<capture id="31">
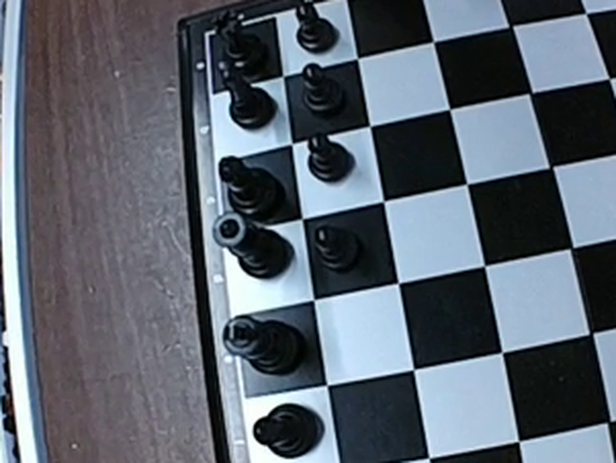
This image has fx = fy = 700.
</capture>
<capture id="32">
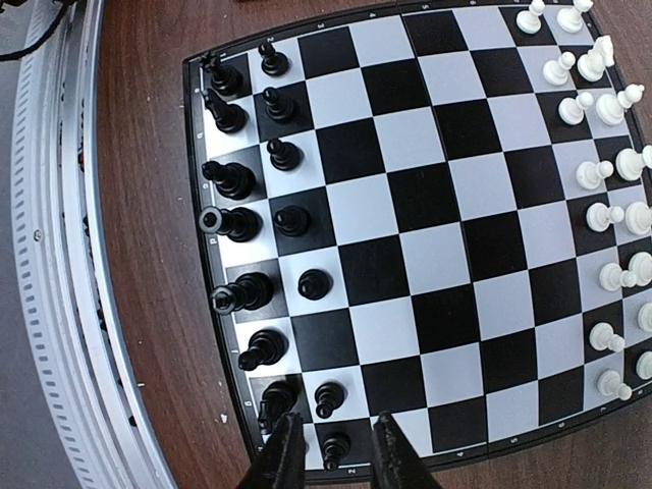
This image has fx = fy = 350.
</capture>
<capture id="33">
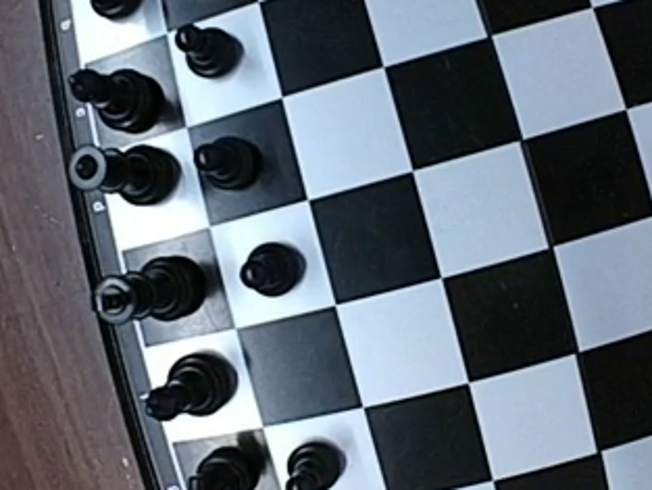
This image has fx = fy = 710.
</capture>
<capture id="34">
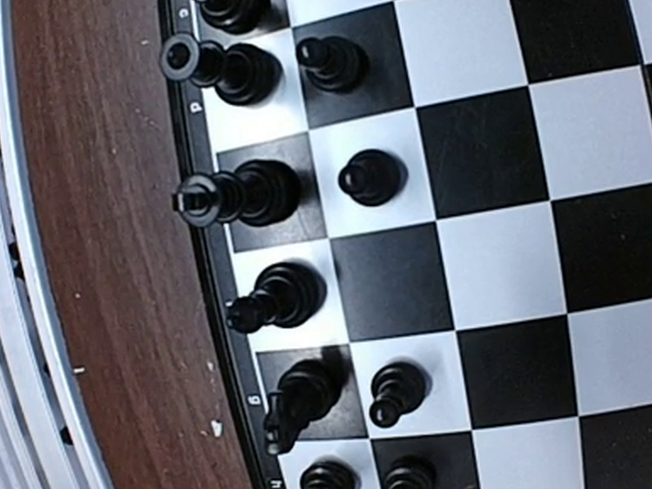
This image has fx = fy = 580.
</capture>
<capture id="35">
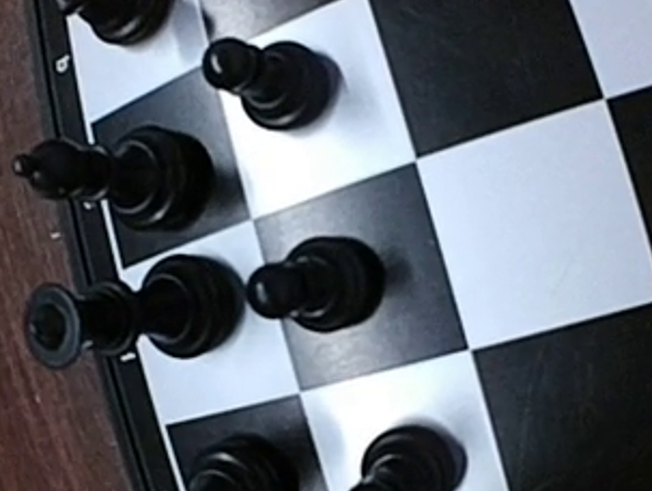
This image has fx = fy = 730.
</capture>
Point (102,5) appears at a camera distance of 12.6 cm.
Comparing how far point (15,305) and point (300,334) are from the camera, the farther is point (15,305).
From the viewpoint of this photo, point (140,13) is 13.4 cm away.
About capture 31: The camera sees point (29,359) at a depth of 29.7 cm.
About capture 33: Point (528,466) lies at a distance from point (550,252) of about 6.3 cm.
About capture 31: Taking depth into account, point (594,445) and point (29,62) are 32.3 cm apart.
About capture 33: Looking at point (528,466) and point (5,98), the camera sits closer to point (528,466).
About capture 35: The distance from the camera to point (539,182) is 10.8 cm.
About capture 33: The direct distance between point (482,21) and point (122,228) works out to 12.7 cm.
